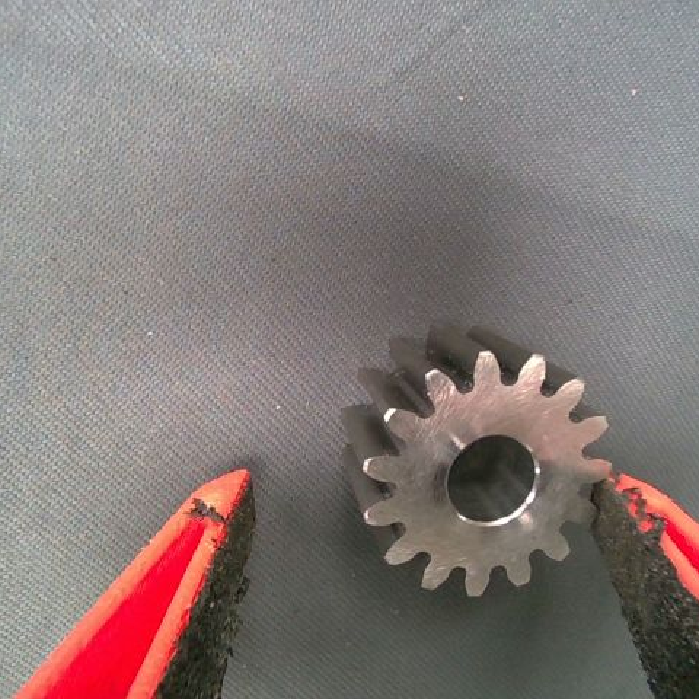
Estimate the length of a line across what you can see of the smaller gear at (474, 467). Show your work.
Real span ≈ 4.2 cm
Edge pixels: (352, 406), (583, 522)
Span in pixels = sqrt((583 - 352)^2 + (522 - 406)^2) = 258 px
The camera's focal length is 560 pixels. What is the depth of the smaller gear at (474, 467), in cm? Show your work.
Distance = focal length * real span / span in pixels = 560 * 4.2 / 258 = 9.1 cm
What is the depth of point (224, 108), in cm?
9.4
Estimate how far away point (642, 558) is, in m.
0.077
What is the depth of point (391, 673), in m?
0.129
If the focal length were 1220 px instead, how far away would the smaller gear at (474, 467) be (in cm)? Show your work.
Distance = focal length * real span / span in pixels = 1220 * 4.2 / 258 = 19.9 cm
